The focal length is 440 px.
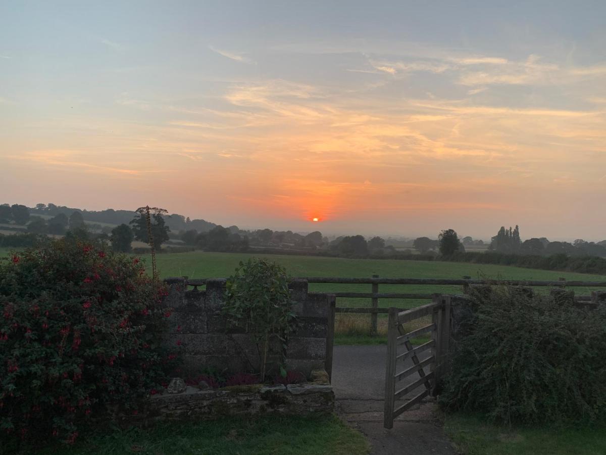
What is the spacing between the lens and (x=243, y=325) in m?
5.67

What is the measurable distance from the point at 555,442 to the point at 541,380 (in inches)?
26.2

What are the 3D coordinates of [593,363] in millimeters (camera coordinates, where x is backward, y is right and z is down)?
(-5363, 3497, 1640)

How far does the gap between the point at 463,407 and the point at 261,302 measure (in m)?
2.85

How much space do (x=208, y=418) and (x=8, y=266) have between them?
2.68m

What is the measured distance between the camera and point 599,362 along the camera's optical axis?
17.6 ft

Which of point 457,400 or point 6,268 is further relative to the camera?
point 457,400

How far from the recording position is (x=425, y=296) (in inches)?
338

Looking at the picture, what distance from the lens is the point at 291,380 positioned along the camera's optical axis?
549 centimetres

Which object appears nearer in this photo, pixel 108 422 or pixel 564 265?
pixel 108 422

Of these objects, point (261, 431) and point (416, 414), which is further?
point (416, 414)

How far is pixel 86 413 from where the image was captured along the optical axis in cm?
419

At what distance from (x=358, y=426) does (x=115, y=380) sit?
9.04ft

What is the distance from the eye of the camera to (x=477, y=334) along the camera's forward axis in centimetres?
562

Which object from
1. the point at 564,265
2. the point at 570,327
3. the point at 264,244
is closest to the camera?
the point at 570,327

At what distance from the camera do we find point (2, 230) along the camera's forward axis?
2550 centimetres

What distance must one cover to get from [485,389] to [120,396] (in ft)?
13.5

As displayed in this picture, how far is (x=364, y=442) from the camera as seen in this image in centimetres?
474

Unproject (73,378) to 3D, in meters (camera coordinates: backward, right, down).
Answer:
(-4.06, -2.09, 1.37)

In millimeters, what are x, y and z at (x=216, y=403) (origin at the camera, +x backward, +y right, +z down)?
(-4852, -944, 1913)

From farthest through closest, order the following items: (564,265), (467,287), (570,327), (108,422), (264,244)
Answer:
(264,244) → (564,265) → (467,287) → (570,327) → (108,422)

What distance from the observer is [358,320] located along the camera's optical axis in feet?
34.3

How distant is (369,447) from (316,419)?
0.69 meters
